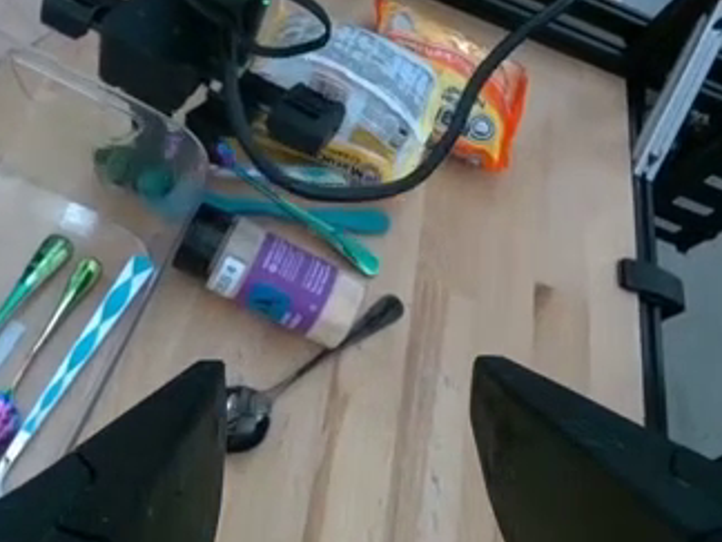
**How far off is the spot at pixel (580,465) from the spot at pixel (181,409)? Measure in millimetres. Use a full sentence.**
Measured in 3D, the distance from the spot at pixel (181,409) to the spot at pixel (580,465) is 45 mm.

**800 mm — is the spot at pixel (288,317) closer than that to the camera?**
yes

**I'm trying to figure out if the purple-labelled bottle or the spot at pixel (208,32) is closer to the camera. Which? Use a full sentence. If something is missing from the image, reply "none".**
In this photo, of the purple-labelled bottle and the spot at pixel (208,32), the one closer to the camera is the spot at pixel (208,32).

